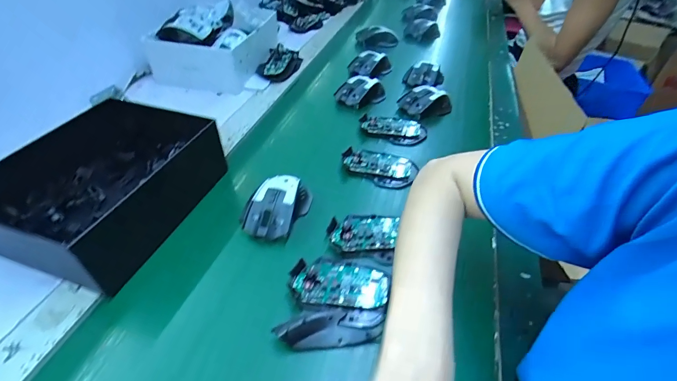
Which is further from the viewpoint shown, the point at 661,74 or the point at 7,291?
the point at 661,74

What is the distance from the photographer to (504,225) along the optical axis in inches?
11.56

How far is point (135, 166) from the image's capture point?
1.617 feet

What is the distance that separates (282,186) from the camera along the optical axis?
0.448 meters

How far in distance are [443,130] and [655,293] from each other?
463 mm

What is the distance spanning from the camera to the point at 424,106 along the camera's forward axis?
61.8 centimetres

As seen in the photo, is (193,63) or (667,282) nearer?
(667,282)

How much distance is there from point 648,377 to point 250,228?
1.197 feet

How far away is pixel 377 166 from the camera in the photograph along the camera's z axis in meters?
0.519

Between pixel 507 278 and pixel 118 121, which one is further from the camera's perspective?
pixel 118 121

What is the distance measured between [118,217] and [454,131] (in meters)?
0.544

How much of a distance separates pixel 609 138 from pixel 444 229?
0.423ft

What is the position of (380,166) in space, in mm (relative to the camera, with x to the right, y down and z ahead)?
(64, -36, 519)

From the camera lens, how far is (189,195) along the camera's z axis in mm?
487

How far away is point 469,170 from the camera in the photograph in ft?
1.039

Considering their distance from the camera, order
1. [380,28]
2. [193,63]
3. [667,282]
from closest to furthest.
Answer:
1. [667,282]
2. [193,63]
3. [380,28]

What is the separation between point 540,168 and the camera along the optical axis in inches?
10.28

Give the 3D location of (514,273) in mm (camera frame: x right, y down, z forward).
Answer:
(205, 97, 400)

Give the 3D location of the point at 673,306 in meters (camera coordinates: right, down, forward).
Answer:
(0.174, 0.060, 0.178)

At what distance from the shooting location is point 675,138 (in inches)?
7.51

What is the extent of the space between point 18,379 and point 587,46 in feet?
4.567

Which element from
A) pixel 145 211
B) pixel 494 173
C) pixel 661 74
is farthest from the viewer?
pixel 661 74

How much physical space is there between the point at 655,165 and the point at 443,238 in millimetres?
141
